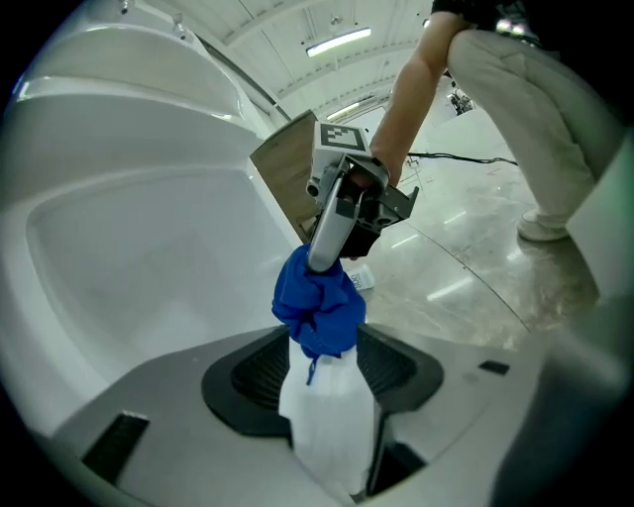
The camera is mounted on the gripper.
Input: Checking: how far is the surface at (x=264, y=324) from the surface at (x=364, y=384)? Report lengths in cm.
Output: That's roughly 21.1 cm.
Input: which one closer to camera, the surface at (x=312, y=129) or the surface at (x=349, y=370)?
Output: The surface at (x=349, y=370) is the nearer one.
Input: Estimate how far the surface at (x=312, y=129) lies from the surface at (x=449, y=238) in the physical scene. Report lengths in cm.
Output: Roughly 82.3 cm in a straight line.
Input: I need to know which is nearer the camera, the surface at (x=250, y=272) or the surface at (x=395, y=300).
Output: Should be the surface at (x=250, y=272).
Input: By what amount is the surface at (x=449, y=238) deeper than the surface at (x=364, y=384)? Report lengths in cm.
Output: 22.1 cm farther.
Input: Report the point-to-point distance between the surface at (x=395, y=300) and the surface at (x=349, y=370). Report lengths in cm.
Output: Looks like 20.2 cm.
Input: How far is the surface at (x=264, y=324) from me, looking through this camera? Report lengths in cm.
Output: Depth: 27.6 cm.
